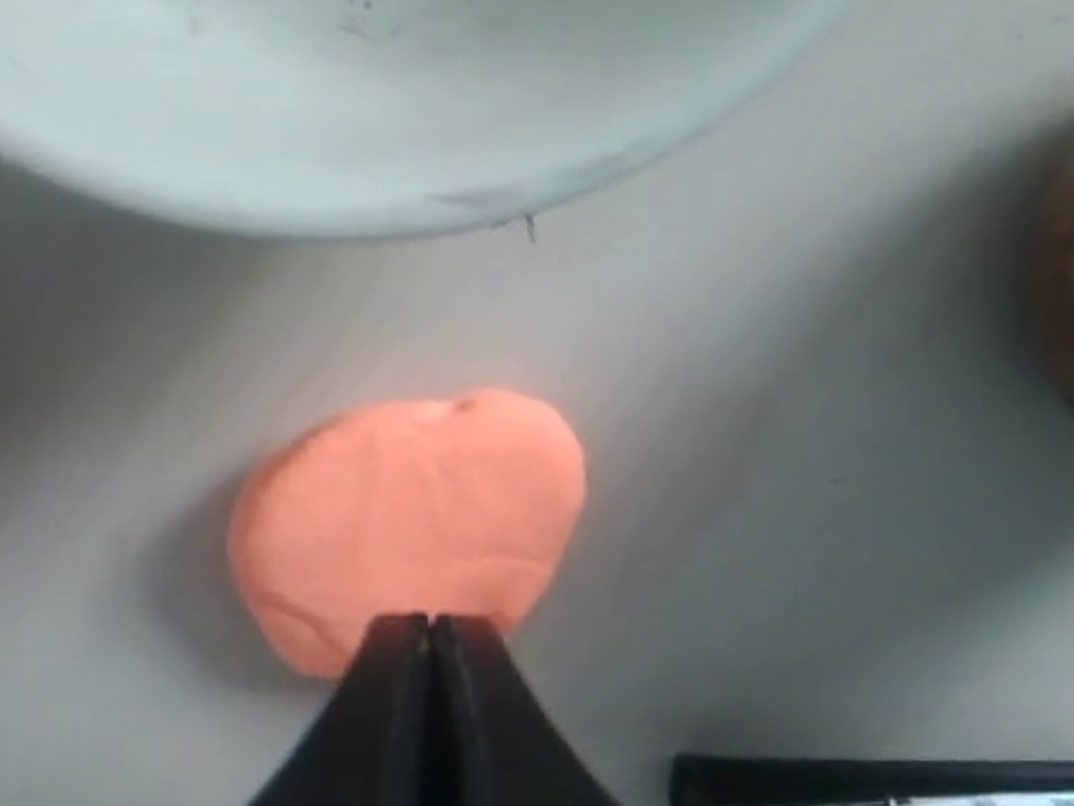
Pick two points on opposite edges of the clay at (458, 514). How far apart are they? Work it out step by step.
Actual span ≈ 5.1 cm
Edge pixels: (234, 570), (585, 483)
Apparent span = √((585 - 234)² + (570 - 483)²) = 362 px
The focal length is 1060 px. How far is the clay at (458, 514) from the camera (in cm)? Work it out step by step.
Distance from the camera = focal length × actual span / apparent span = 1060 × 5.1 / 362 = 14.9 cm
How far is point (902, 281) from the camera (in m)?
0.164
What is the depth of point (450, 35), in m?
0.132
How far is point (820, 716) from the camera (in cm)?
18.1
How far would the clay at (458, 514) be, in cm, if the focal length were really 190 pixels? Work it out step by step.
Distance from the camera = focal length × actual span / apparent span = 190 × 5.1 / 362 = 2.7 cm
